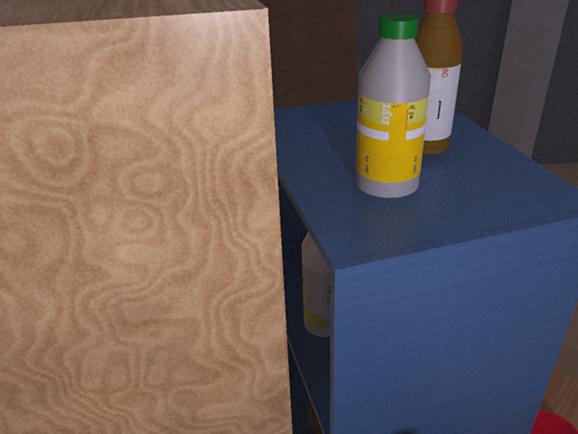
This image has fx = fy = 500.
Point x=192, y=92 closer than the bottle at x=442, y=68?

yes

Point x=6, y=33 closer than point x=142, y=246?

yes

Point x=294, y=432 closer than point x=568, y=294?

no

